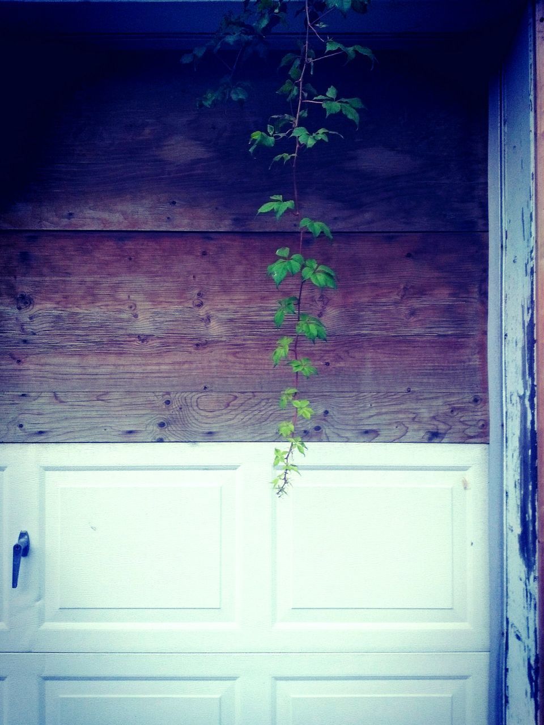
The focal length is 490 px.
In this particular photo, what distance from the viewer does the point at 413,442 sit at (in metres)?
1.57

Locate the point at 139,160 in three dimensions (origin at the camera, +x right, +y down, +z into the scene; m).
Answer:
(-0.42, -0.64, 1.57)

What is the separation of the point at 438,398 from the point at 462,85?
99 cm

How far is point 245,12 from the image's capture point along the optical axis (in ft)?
4.37

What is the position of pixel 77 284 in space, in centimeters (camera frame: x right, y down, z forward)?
(-62, -25, 157)

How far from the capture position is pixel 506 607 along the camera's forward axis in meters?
1.49

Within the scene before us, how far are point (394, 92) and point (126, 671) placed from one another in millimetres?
2024

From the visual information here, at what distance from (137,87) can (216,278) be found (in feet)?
2.16

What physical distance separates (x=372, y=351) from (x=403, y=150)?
65cm

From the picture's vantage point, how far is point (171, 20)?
4.72ft

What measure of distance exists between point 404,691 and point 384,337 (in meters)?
1.13

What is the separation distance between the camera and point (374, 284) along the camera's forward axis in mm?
1569

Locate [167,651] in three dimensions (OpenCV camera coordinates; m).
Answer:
(-0.33, 0.92, 1.57)

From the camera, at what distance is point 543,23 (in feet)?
4.30

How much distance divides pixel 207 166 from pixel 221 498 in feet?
3.48

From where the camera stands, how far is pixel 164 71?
1.57 meters

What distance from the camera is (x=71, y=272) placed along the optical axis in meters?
1.57

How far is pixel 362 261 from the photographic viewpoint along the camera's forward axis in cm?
157
